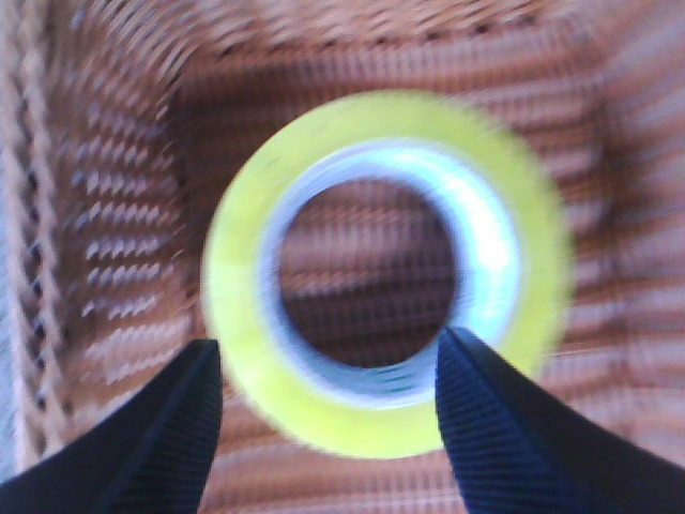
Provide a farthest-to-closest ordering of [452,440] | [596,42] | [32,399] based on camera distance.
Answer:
[596,42] > [32,399] > [452,440]

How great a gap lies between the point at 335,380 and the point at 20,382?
101mm

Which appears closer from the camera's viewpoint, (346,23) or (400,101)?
(400,101)

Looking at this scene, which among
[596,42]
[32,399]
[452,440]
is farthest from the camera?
[596,42]

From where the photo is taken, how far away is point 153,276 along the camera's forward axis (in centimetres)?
21.3

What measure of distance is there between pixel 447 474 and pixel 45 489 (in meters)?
0.191

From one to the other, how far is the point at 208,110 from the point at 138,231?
6.0cm

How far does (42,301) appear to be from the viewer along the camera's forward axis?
16.9 centimetres

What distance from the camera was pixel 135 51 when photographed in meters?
0.208

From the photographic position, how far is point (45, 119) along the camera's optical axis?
0.173 meters

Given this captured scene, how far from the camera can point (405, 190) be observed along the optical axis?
22.5 cm

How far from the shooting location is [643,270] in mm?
203

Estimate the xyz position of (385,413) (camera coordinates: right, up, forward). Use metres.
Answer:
(0.014, -0.060, 0.176)

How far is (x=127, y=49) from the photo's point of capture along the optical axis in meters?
0.206

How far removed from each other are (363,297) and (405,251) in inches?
1.04

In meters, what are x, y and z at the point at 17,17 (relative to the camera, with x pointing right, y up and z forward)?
(-0.106, 0.070, 0.172)

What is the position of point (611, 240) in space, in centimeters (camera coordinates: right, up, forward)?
(10.9, -0.3, 21.4)

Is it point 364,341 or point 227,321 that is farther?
point 364,341

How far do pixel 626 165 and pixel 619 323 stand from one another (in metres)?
0.064

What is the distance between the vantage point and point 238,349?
6.84 inches

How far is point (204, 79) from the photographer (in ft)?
0.743

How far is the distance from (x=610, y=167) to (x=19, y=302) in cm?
22.1

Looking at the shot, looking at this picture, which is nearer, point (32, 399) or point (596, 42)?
point (32, 399)
